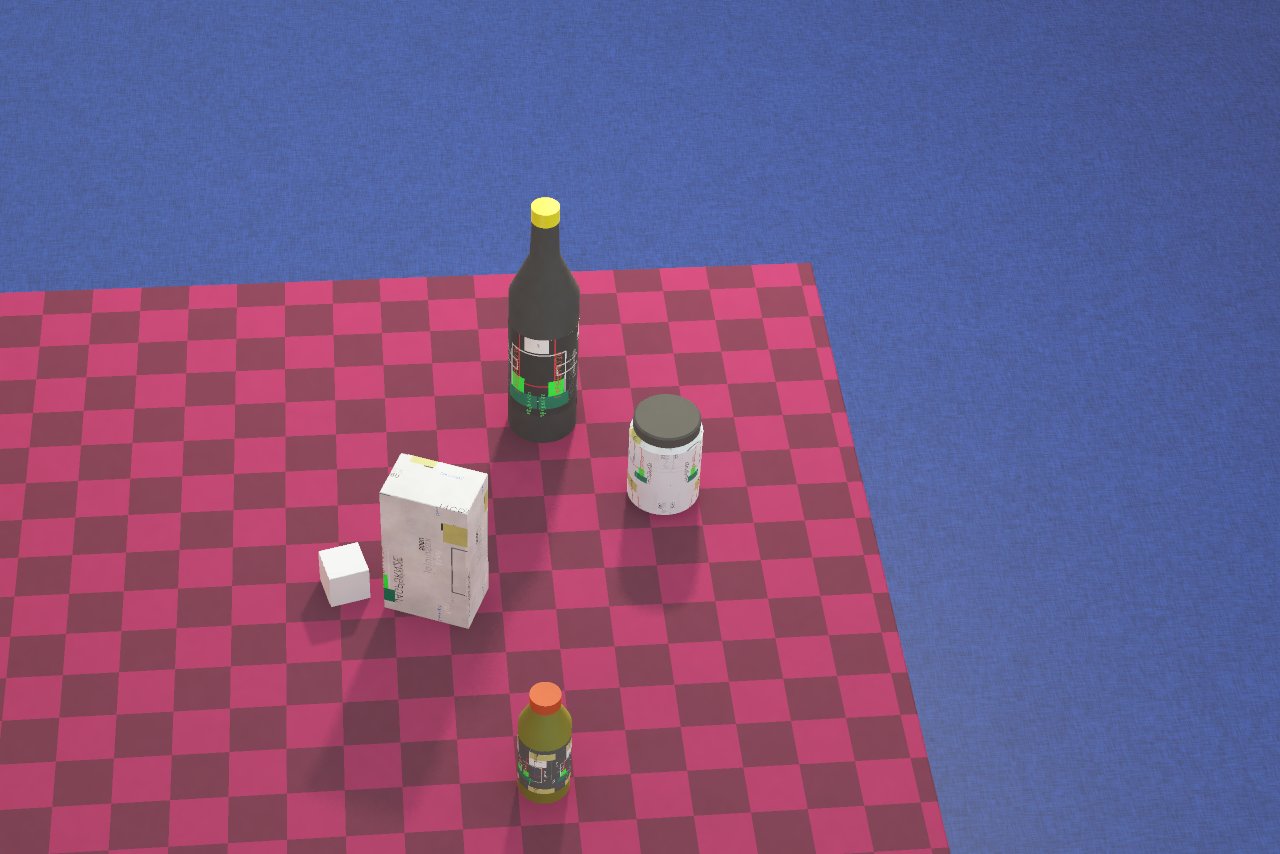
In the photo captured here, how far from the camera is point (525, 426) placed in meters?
2.805

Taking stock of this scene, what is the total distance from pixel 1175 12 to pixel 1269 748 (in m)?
1.781

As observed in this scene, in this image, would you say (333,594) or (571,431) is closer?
(333,594)

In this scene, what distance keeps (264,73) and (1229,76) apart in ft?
5.704

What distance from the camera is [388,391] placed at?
286.7 centimetres

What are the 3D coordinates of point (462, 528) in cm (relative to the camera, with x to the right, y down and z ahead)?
(-17.4, 10.0, 251.3)

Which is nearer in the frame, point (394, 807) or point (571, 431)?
point (394, 807)

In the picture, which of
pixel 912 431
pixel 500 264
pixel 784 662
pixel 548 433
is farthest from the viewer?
pixel 500 264

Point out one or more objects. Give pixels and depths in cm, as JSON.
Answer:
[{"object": "block", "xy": [344, 574], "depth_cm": 260.4}, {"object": "box", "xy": [434, 540], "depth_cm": 253.7}]

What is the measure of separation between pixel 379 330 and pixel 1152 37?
2258 mm

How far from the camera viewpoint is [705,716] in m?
2.540

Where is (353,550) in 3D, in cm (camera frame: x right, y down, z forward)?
(-29.4, 12.7, 262.9)

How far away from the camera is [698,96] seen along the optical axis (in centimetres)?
453.6

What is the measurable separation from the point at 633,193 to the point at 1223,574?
1213 mm

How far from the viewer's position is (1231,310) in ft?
13.660

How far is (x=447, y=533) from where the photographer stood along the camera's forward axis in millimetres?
2524

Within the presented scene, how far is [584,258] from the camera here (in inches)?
165.26

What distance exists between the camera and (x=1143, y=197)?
437.3cm
